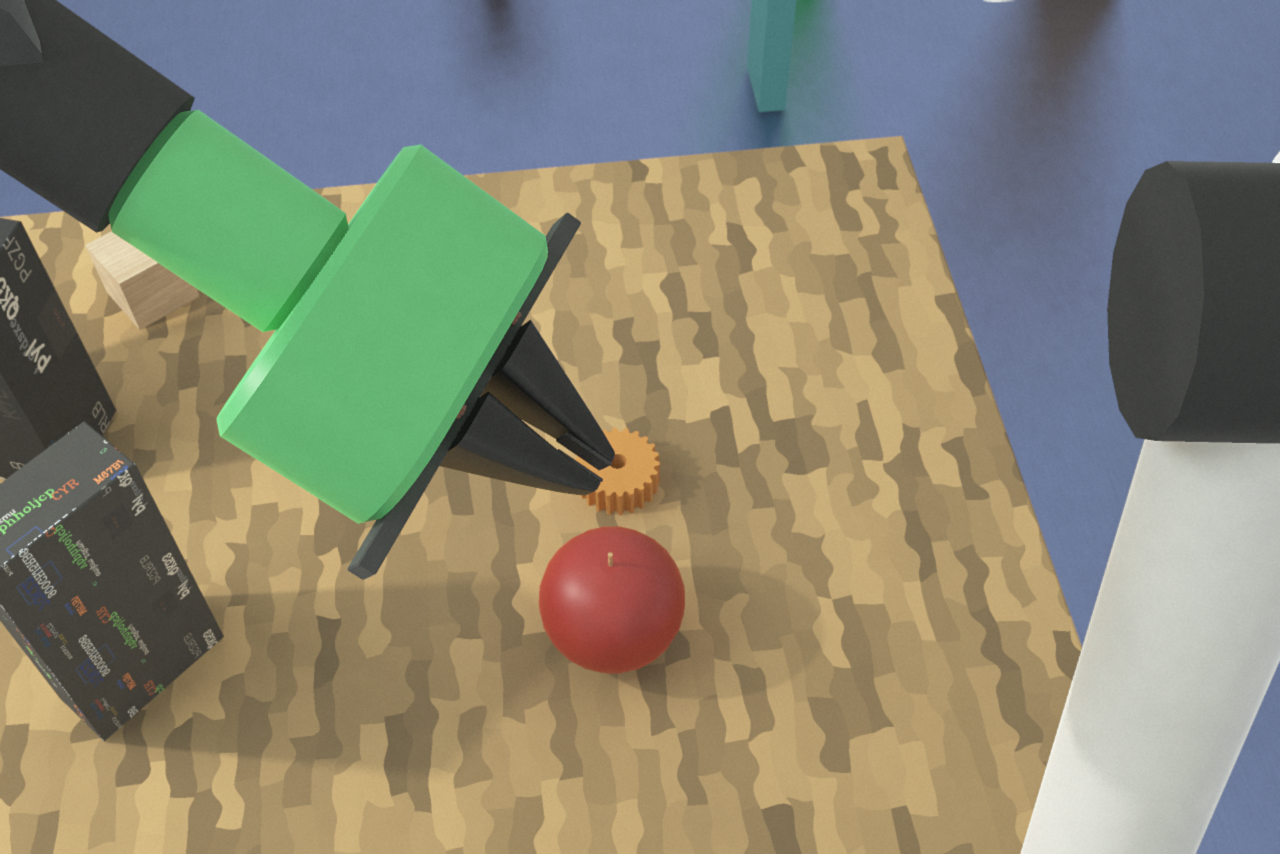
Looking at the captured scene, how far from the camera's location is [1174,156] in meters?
2.185

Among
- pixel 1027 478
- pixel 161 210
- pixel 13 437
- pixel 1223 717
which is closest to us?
pixel 161 210

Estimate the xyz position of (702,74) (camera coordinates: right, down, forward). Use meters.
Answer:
(0.104, -0.584, 2.309)

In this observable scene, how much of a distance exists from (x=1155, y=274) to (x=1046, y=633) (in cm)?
48.7

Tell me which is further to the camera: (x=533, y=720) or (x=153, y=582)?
(x=533, y=720)

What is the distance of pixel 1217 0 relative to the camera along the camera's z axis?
2.419 m

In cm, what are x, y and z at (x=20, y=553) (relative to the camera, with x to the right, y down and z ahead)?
(-28.4, 5.8, 63.9)

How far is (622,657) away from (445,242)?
39.8cm

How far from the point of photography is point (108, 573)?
695mm

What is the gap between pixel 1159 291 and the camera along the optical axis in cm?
35.5

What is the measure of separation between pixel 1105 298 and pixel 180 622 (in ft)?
5.167

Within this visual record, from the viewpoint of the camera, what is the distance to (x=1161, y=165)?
0.355 metres

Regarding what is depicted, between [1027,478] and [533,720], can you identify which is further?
[1027,478]

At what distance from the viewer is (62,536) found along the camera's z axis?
2.148 ft

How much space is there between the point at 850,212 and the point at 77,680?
60.3 centimetres

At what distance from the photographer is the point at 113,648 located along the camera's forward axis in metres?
0.731

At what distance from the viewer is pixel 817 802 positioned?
74.7cm
